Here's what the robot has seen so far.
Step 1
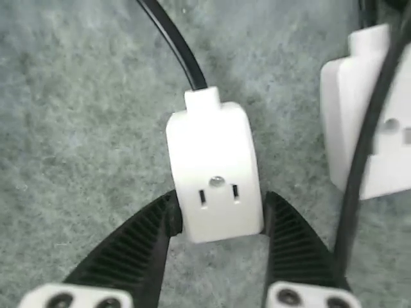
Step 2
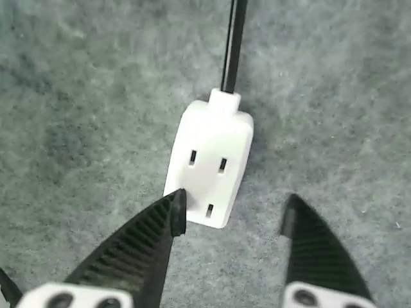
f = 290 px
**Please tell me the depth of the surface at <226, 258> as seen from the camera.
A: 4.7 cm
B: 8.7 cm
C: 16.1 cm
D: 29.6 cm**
C

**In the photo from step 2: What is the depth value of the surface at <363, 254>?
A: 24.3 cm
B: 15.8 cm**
B

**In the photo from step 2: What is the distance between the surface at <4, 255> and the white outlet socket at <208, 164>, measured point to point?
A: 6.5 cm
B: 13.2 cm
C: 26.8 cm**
B

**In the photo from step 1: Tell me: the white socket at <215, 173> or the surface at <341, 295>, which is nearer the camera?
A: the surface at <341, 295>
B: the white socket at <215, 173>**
A

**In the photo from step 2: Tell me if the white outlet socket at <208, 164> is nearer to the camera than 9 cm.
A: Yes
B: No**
B

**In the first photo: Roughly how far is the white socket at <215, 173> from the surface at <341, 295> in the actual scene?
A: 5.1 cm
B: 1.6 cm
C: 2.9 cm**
A

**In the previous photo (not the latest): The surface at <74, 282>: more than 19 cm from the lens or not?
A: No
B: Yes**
A

